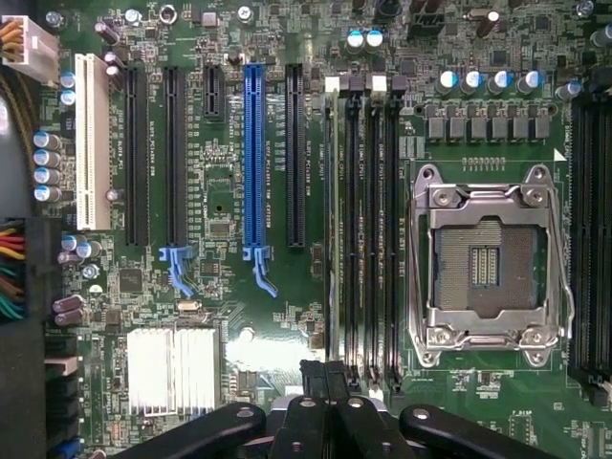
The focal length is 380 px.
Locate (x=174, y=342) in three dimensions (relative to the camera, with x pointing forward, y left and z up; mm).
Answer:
(189, 66, -55)

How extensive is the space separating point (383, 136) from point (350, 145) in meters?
0.018

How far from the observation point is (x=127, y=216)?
0.620 feet

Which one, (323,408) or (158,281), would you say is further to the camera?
(158,281)

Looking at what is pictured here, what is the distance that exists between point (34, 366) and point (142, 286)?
0.057 meters

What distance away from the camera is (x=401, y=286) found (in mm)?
193

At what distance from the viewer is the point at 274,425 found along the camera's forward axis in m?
0.094

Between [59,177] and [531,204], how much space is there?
0.241 m

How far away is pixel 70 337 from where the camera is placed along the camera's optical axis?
19.6cm

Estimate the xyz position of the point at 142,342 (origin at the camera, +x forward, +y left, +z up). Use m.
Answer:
(0.187, 0.082, -0.055)

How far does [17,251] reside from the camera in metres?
0.173

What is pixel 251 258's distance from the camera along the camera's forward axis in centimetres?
18.4

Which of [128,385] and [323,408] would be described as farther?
[128,385]

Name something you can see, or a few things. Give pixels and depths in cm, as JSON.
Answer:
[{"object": "ram", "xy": [331, 220], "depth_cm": 19.2}, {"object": "open CPU socket", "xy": [482, 257], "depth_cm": 18.9}]

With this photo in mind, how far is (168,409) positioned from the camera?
0.192 metres

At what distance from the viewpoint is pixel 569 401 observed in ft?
0.630

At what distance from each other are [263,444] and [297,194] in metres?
0.125
